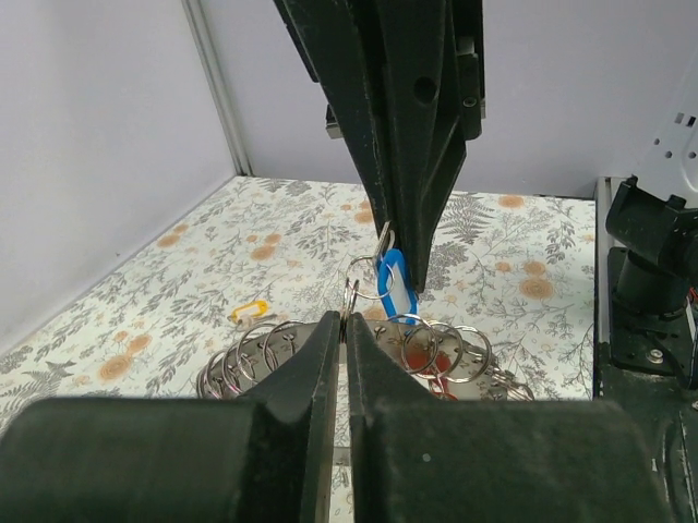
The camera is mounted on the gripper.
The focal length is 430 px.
Is the point at (79, 128) or the point at (63, 369) the nearer one? Reply in plain English.

Comparing the point at (79, 128) and the point at (63, 369), the smaller distance from the camera belongs to the point at (63, 369).

Give me the depth of the point at (315, 257). Reply in plain English.

The point at (315, 257) sits 648 millimetres from the camera.

Checking: how far is the point at (476, 51) from my camera right now? Reply in plain English.

The depth of the point at (476, 51) is 172 millimetres.

